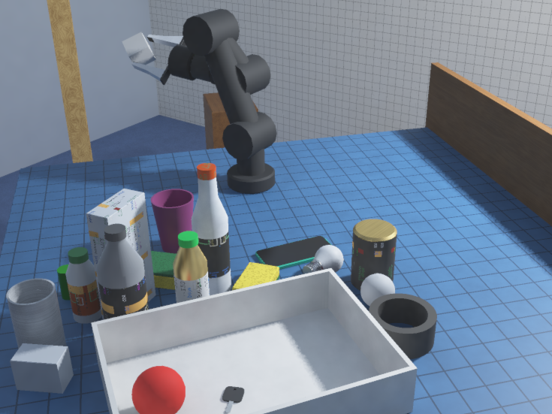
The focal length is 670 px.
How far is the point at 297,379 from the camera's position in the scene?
965 mm

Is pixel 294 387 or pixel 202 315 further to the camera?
pixel 202 315

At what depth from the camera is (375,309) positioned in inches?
40.68

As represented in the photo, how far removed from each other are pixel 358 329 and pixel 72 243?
2.015ft

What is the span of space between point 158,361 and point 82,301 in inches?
6.65

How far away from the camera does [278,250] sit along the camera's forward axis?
127.0 centimetres

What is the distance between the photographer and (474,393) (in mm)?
938

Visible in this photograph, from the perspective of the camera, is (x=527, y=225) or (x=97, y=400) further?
(x=527, y=225)

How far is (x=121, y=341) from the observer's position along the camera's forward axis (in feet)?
3.26

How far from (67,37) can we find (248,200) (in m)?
1.27

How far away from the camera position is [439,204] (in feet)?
4.75

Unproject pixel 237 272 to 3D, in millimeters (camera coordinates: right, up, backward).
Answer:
(-69, -118, -1220)

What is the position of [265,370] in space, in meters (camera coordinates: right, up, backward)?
(-0.015, -0.238, -0.981)

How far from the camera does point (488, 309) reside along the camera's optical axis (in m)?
1.11

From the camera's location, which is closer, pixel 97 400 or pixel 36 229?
pixel 97 400

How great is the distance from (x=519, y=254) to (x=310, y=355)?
0.50 metres

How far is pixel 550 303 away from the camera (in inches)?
44.17
